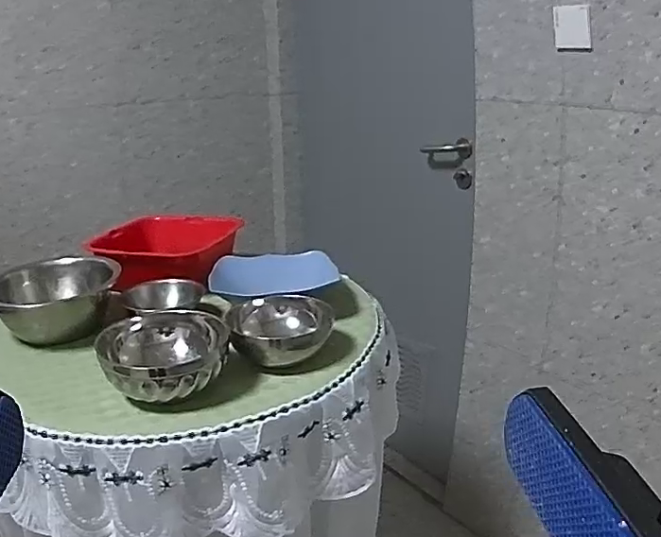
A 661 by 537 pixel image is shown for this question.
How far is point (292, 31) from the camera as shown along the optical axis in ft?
7.338

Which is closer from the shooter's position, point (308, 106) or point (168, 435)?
point (168, 435)

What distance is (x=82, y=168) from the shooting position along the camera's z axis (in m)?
1.945

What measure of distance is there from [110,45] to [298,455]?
1758 mm

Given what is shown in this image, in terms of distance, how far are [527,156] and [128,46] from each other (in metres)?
1.437

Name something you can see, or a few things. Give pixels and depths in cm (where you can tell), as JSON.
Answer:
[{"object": "small bowl", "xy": [165, 298]}, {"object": "smooth bowl", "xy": [280, 331]}, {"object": "large bowl", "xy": [51, 300]}, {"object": "red tub", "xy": [165, 246]}, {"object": "blue bowl", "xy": [273, 274]}, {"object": "small round table", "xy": [56, 392], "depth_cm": 66.6}]

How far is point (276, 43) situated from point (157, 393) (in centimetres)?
194.1

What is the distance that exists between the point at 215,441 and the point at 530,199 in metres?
1.094

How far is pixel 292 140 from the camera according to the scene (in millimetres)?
2383

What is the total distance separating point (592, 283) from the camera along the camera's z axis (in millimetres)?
1317

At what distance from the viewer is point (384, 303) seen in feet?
6.832

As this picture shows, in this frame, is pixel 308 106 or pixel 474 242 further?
pixel 308 106

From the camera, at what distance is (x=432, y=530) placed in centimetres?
180.5

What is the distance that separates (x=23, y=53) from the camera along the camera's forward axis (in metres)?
1.714

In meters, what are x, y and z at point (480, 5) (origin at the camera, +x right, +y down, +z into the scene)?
(0.414, -0.681, 1.409)

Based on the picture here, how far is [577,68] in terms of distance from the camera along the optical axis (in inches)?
48.33

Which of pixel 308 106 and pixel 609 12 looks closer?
pixel 609 12

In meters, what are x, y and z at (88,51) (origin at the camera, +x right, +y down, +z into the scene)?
(-0.847, -0.767, 1.856)
